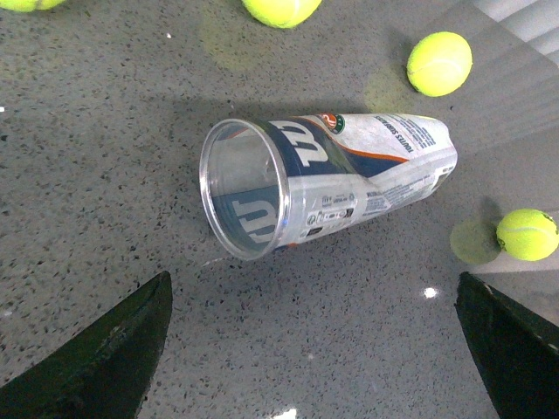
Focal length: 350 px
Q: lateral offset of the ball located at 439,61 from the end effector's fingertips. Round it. 6 inches to the right
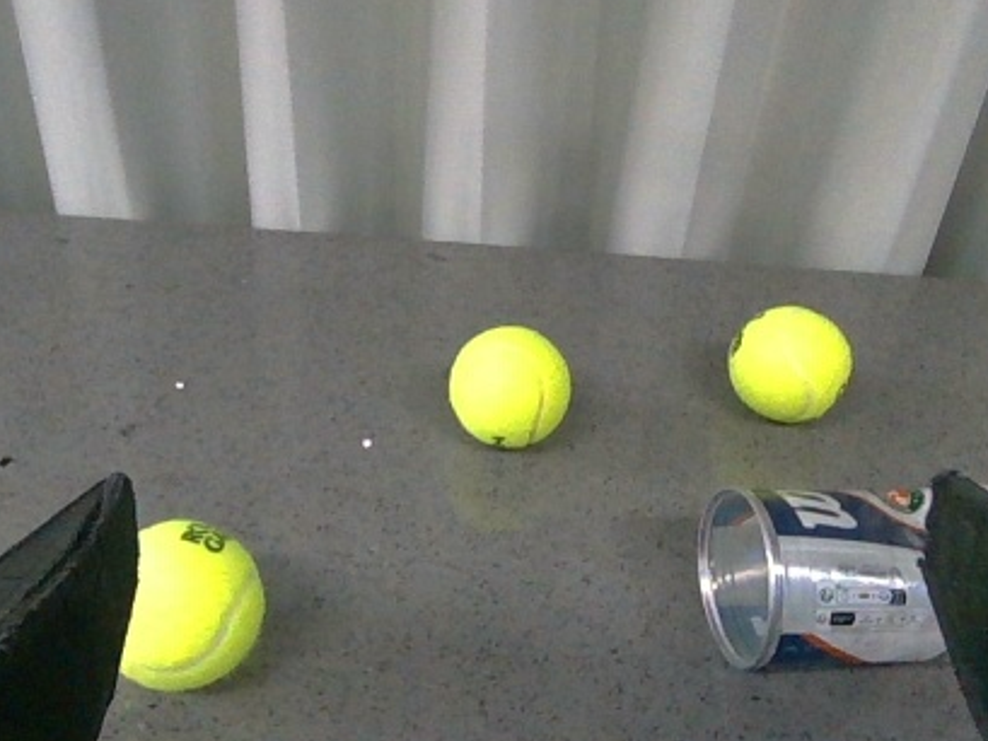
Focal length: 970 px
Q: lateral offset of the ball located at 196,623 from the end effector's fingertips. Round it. 4 inches to the left
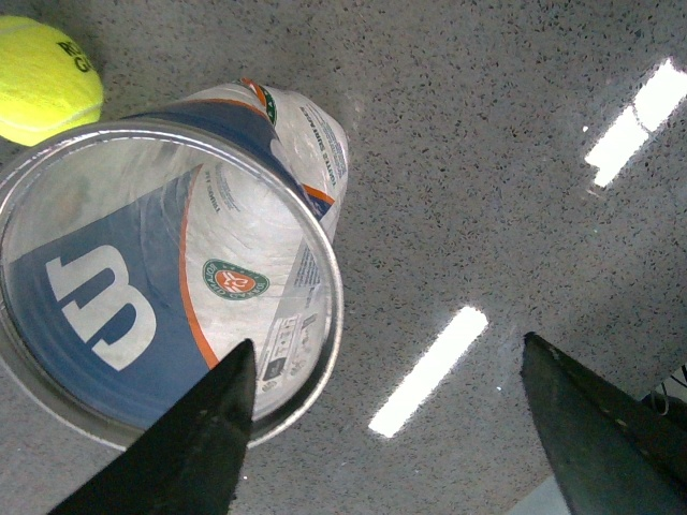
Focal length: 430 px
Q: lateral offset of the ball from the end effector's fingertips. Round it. 6 inches to the left
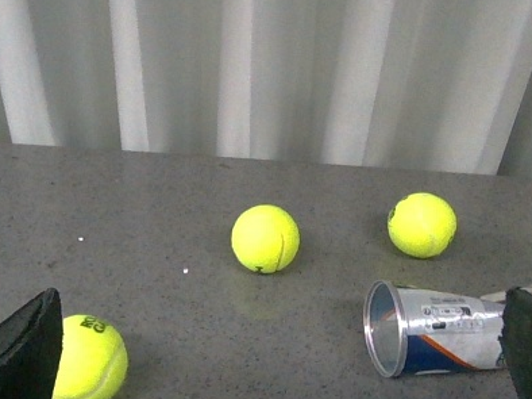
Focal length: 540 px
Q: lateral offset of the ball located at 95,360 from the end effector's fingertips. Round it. 4 inches to the left
